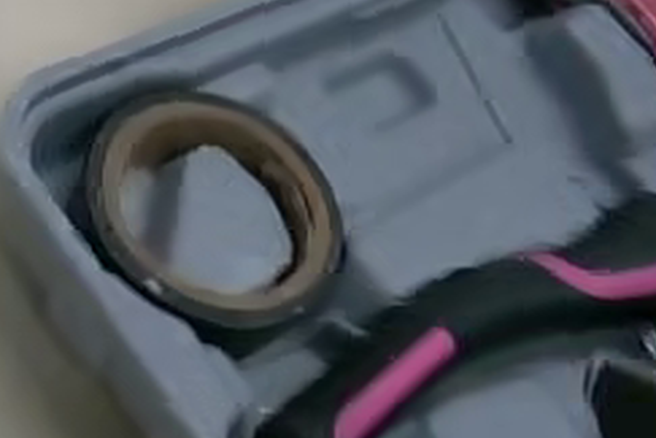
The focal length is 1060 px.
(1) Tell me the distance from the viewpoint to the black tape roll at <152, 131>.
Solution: around 170 millimeters
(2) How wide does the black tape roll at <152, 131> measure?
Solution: around 44 millimeters
